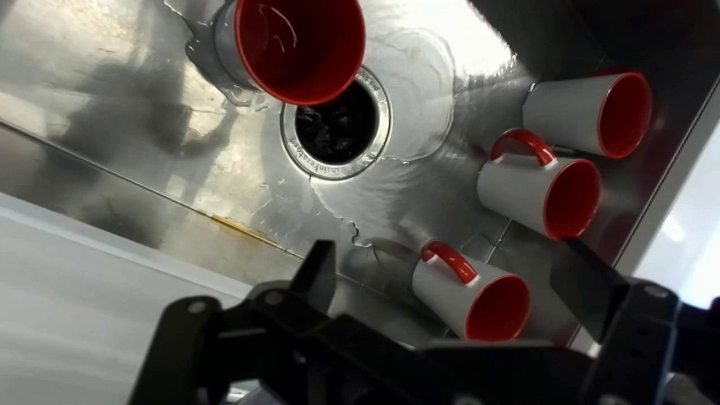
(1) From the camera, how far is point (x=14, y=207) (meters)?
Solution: 0.169
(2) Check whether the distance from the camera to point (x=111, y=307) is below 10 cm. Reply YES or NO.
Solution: NO
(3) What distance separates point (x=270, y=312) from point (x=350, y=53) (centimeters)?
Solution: 22.8
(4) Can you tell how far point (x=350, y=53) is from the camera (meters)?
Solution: 0.292
